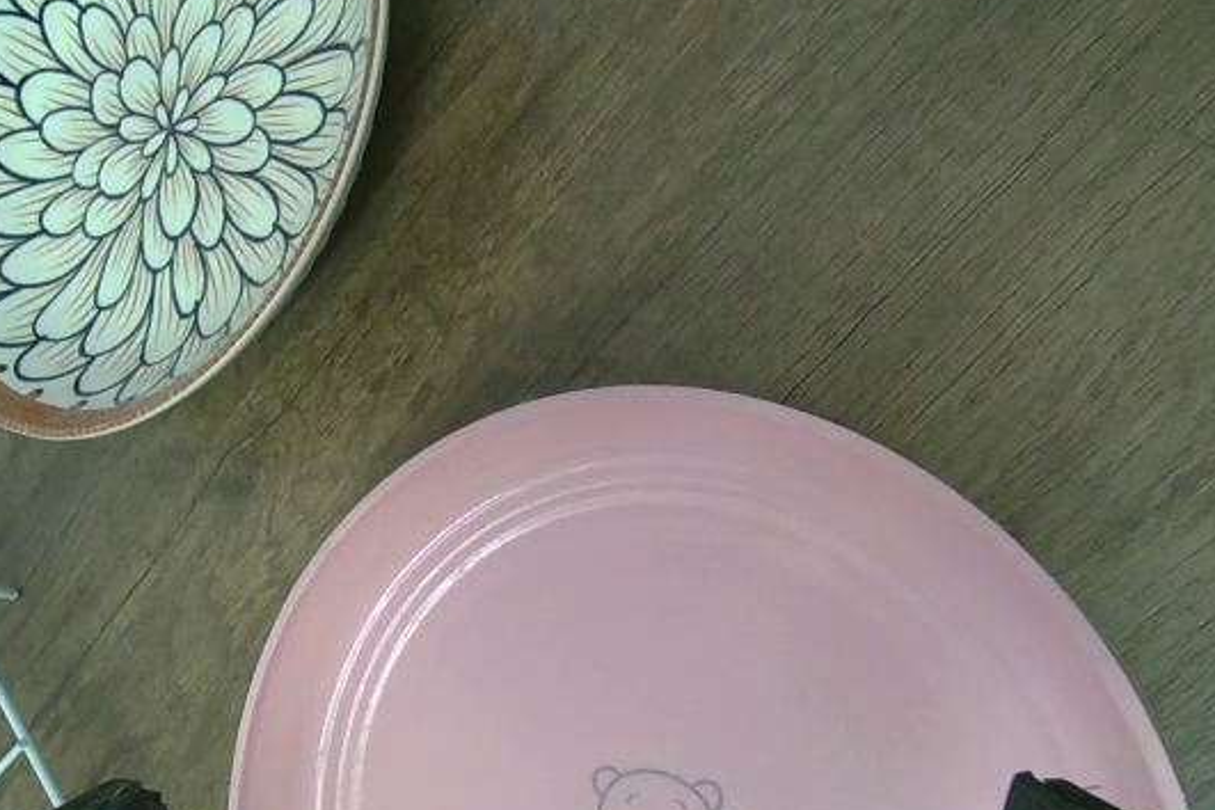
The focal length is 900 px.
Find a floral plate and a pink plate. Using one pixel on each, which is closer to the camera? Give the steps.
Floral plate: at (124, 152), depth ≈ 29.2 cm
Pink plate: at (648, 708), depth ≈ 19.8 cm
Depths: 19.8 < 29.2
Answer: pink plate
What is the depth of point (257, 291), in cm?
25.4
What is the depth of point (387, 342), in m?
0.254
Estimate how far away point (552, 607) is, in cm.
20.5
